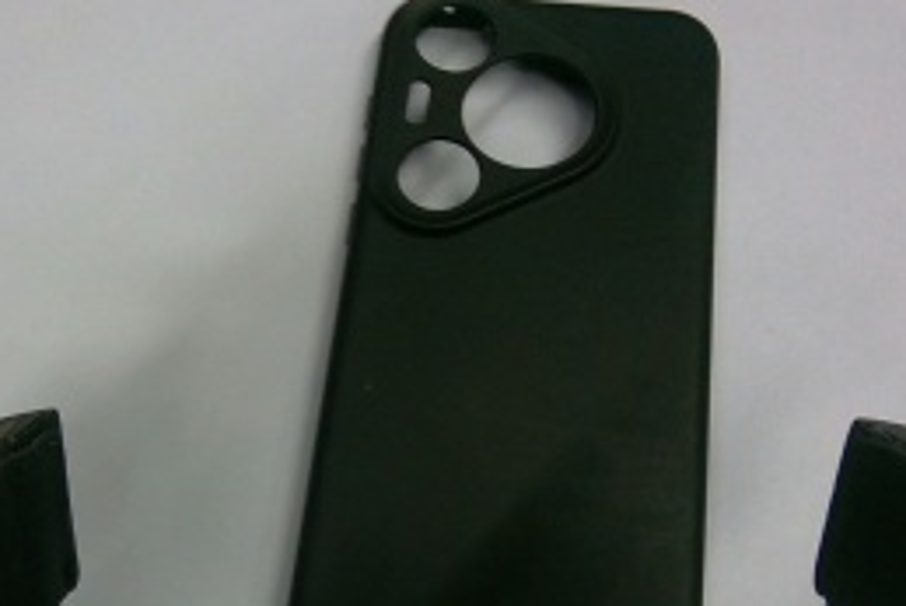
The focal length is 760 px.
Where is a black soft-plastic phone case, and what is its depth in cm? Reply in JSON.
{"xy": [501, 579], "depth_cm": 14.3}
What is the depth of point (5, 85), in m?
0.19
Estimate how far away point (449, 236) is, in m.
0.16
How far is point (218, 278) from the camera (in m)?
0.17
